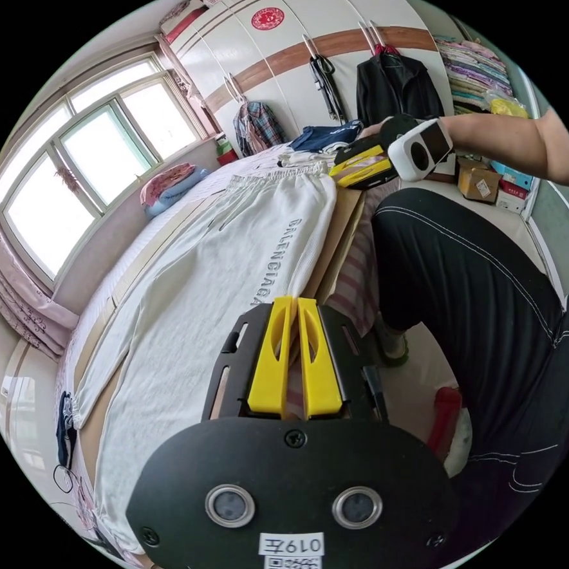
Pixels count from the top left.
What depth would a depth sensor at the camera report for the point at (387, 206)? Roughly is fine.

Maybe 34cm.

What is the distance between the camera and the point at (244, 159)? Roughly is fine.

Estimated at 159cm.

What depth does the camera see the point at (239, 311) at? Roughly is fine.

Estimated at 31cm.

Taking 10cm as the threshold, is the point at (345, 280) beyond it from the camera?

yes

Between the point at (321, 237) and the point at (132, 255), how much farther out is the latter? Roughly is fine.

98cm behind.

